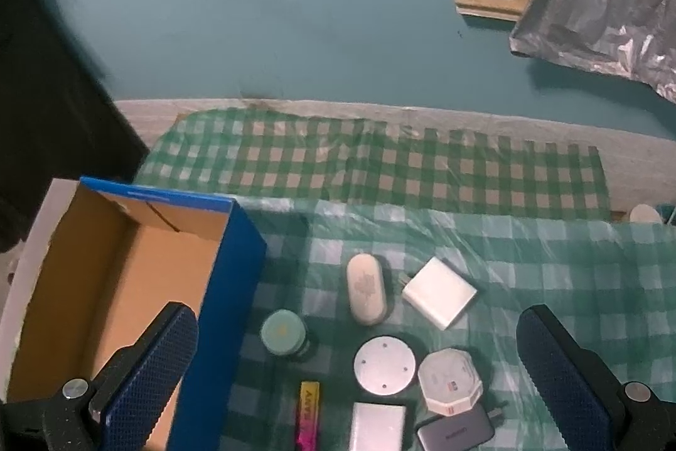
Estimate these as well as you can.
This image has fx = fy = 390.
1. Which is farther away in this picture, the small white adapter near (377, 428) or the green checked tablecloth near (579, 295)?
My answer is the green checked tablecloth.
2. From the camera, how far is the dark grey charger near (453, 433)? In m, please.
Its depth is about 0.294 m.
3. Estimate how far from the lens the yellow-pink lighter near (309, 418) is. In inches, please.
13.3 in from the camera.
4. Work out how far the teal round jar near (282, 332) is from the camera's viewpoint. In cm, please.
Depth: 33.2 cm.
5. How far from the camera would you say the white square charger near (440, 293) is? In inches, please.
That's 14.7 in.
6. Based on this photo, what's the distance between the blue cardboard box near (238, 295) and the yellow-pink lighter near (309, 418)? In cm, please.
Straight line: 14.4 cm.
